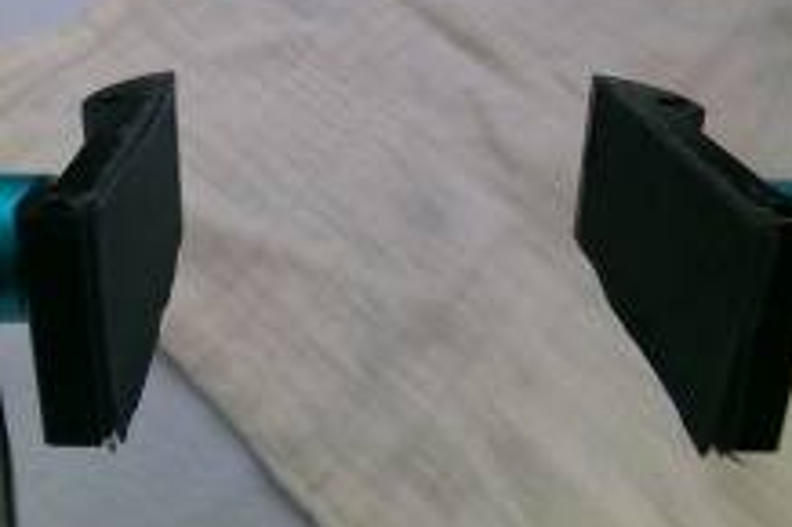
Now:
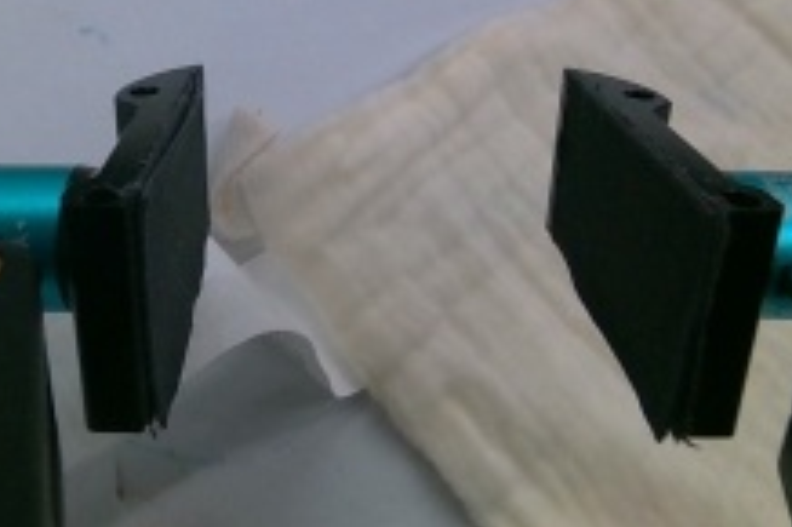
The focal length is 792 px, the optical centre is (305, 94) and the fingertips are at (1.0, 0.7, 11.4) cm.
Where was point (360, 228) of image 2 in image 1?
[15, 113]
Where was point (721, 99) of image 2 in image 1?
[302, 7]
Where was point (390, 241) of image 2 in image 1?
[40, 120]
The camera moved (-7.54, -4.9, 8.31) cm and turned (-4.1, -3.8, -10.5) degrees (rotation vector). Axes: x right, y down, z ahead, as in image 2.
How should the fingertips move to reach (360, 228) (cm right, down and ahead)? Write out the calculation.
Match in image 1: (15, 113)
Lens distortion: small
With the camera's turn undone = (15, 113) rotated by (4.1, 3.8, 10.5) degrees = (79, 9)
Shift in x = 79 - 360 = -281 px
Pixels from centre = 79 - 305 = -226 px
Depth = (focal length * move right - pixels from centre * move ahead) / shift = (792 * (-7.54) - (-226) * 8.31) / (-281) = (-5971.68 - (-1878.06)) / (-281) = -4093.62 / (-281) = 14.6 cm
Right of the camera = (x - centre x) * depth / focal length = (360 - 305) * 14.6 / 792 = 1.0 cm
Down from the camera = (y - centre y) * depth / focal length = (228 - 94) * 14.6 / 792 = 2.5 cm
Offset = (right, down, depth) - fingertips = (1.0, 2.5, 14.6) - (1.0, 0.7, 11.4) = (0.0, 1.8, 3.2) cm
Is that point where the fingertips would close? no
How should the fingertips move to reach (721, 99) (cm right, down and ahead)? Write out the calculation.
Match in image 1: (302, 7)
Lens distortion: small
With the camera's turn undone = (302, 7) rotated by (4.1, 3.8, 10.5) degrees = (376, -45)
Shift in x = 376 - 721 = -345 px
Pixels from centre = 376 - 305 = 71 px
Depth = (focal length * move right - pixels from centre * move ahead) / shift = (792 * (-7.54) - 71 * 8.31) / (-345) = (-5971.68 - 590.01) / (-345) = -6561.69 / (-345) = 19.0 cm
Right of the camera = (x - centre x) * depth / focal length = (721 - 305) * 19.0 / 792 = 10.0 cm
Down from the camera = (y - centre y) * depth / focal length = (99 - 94) * 19.0 / 792 = 0.1 cm
Offset = (right, down, depth) - fingertips = (10.0, 0.1, 19.0) - (1.0, 0.7, 11.4) = (9.0, -0.6, 7.6) cm
Is that point where the fingertips would close? no
